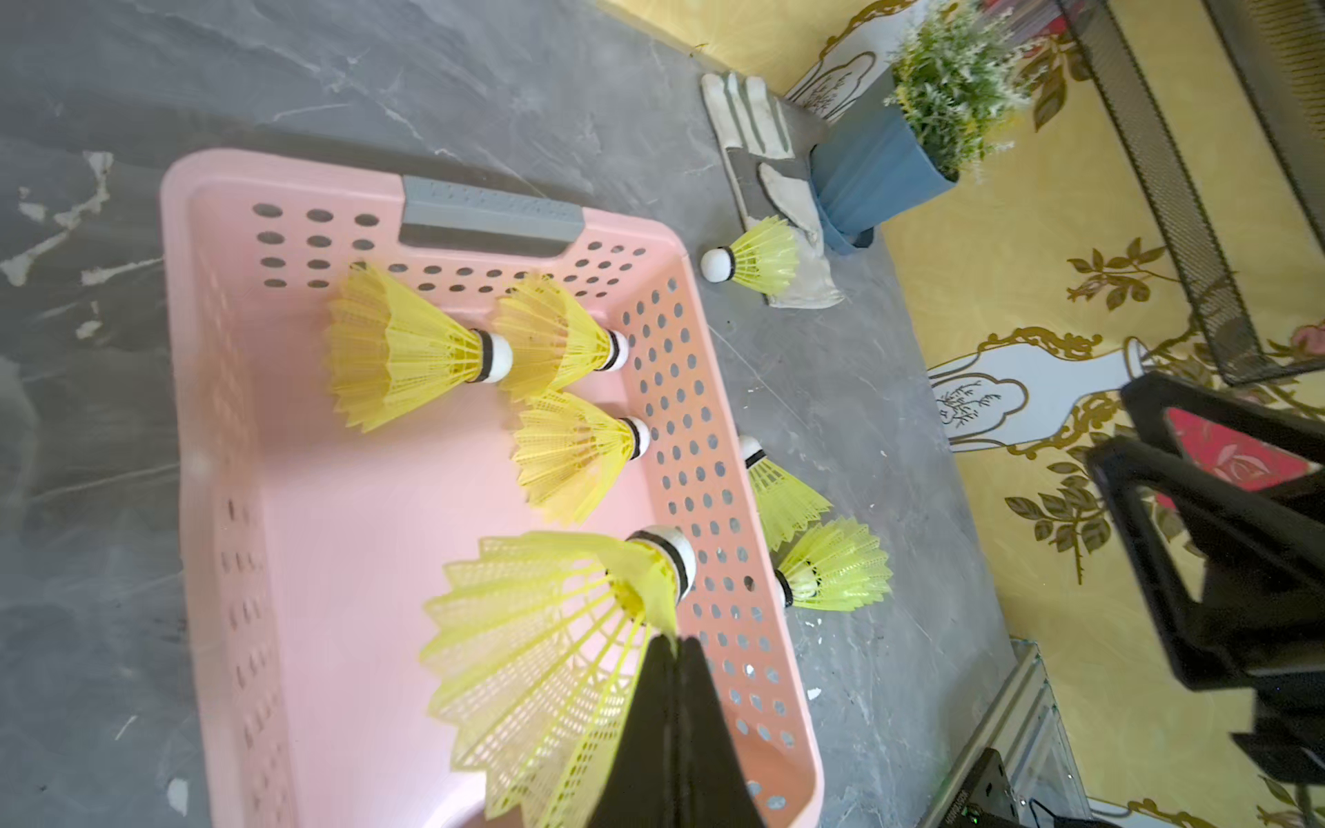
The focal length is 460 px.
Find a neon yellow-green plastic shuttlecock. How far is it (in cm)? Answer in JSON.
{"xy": [577, 446], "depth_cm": 25.3}
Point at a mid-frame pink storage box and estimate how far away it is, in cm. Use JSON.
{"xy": [328, 519], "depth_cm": 20.2}
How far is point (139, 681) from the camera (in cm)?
16.1
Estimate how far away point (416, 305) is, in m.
0.199
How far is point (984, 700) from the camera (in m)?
0.509
